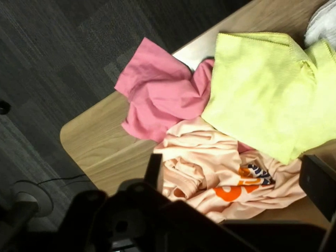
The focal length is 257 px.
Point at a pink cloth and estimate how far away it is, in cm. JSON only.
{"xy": [165, 94], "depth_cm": 41.5}
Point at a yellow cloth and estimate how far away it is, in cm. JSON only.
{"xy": [273, 94], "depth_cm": 38.3}
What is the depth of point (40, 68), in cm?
137.0
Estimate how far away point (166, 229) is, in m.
0.088
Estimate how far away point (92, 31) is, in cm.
121.6
